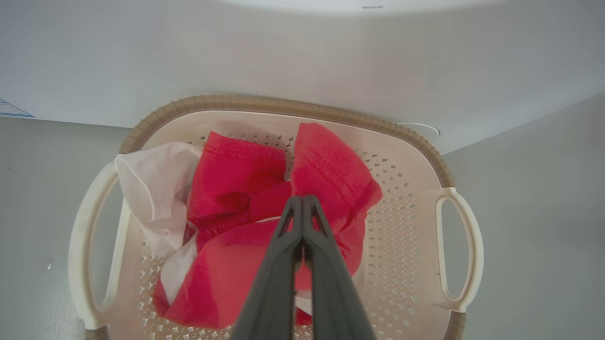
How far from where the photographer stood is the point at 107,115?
25.8 centimetres

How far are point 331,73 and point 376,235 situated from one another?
0.202 metres

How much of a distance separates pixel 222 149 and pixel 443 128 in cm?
24.0

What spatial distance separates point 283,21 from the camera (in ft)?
0.427

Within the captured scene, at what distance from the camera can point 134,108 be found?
236 mm

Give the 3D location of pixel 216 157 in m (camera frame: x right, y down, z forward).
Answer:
(-0.081, -0.005, 0.218)

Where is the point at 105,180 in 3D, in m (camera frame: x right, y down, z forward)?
(-0.151, 0.013, 0.172)

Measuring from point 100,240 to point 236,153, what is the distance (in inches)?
5.49

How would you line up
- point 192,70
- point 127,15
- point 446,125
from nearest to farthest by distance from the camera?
point 127,15
point 192,70
point 446,125

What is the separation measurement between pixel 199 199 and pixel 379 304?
22.0 cm

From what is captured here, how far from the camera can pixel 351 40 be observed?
5.54 inches

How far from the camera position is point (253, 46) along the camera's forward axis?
0.148 metres

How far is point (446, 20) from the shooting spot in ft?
0.406

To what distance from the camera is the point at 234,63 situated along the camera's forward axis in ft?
0.539

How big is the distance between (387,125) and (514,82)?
0.330 feet

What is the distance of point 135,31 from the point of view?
136 millimetres

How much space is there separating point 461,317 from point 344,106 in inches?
8.19

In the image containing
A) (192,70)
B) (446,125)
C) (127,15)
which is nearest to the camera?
(127,15)

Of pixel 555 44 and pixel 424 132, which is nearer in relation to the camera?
pixel 555 44

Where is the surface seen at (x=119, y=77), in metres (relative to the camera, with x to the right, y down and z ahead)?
(-0.149, -0.070, 0.184)

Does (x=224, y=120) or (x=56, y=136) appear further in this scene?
(x=56, y=136)

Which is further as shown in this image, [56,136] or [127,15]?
[56,136]

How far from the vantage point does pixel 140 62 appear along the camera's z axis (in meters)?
0.164
